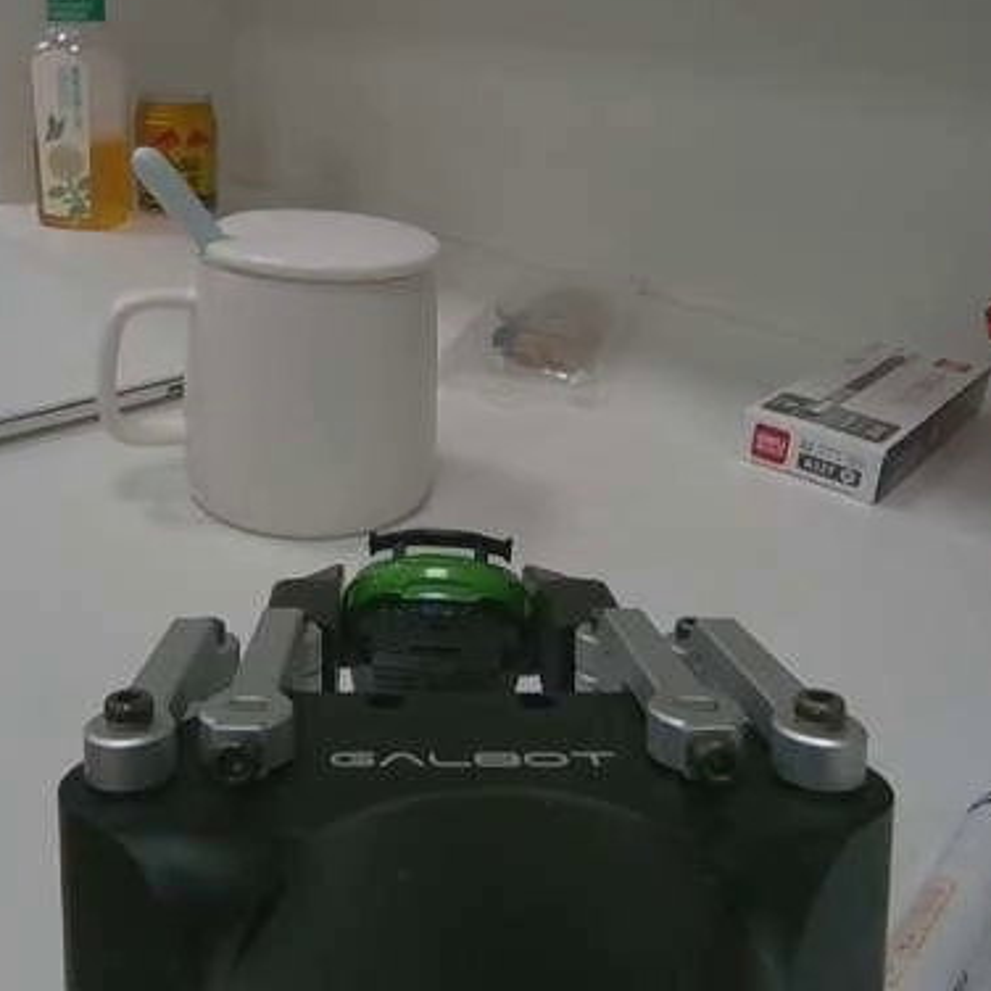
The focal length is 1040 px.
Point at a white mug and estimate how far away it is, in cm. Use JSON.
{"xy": [312, 375], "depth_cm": 33.2}
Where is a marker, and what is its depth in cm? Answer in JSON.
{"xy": [952, 886], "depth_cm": 20.6}
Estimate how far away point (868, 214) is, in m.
0.553
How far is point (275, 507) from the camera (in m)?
0.347
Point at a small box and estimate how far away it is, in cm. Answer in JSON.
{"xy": [863, 428], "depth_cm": 41.1}
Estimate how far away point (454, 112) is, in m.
0.759
